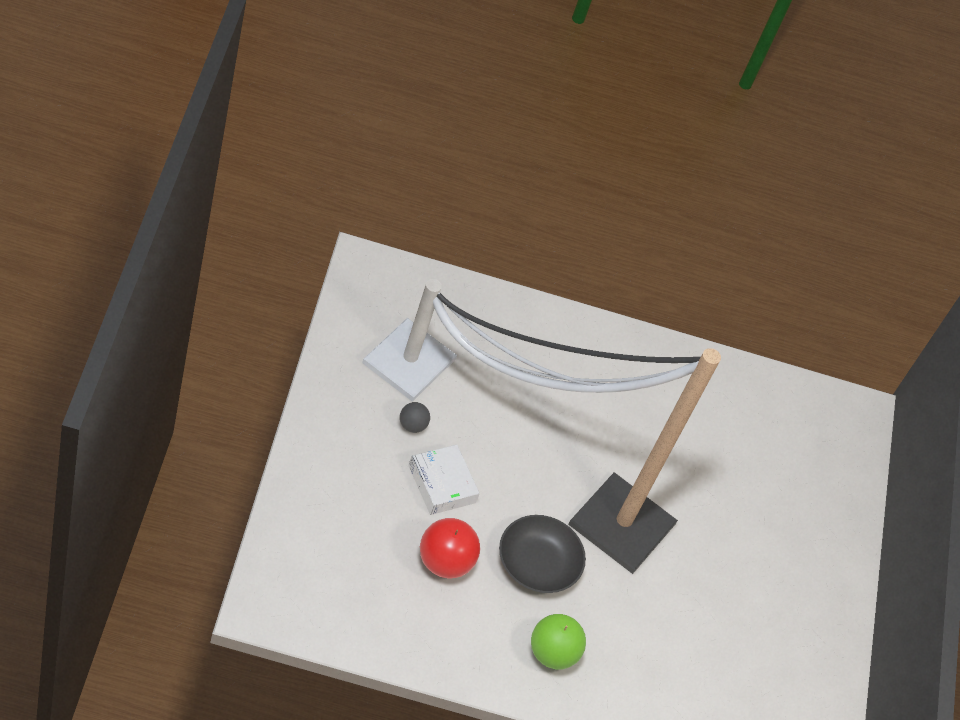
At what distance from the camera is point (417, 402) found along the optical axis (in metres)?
2.851

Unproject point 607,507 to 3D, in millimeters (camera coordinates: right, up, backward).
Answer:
(176, -204, -2845)

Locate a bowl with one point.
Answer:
(542, 553)

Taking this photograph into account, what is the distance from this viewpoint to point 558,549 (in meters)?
2.802

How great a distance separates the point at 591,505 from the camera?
284.1 cm

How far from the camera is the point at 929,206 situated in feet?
14.011

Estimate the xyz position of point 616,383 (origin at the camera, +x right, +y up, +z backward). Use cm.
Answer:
(17.7, -3.0, -266.5)

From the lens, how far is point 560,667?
2671 mm

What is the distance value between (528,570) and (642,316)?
4.104ft

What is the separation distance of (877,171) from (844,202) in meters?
0.128

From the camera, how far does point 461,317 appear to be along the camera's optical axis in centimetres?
278.5

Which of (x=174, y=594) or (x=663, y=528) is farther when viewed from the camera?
(x=174, y=594)

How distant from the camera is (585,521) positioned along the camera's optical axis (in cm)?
282.4

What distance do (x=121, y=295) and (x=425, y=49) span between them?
1926 millimetres

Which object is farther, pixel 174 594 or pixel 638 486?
pixel 174 594

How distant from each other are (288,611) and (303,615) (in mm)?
20

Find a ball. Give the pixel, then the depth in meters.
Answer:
(414,417), 2.833 meters

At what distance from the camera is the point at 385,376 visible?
2.895 m

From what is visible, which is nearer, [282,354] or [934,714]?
[934,714]
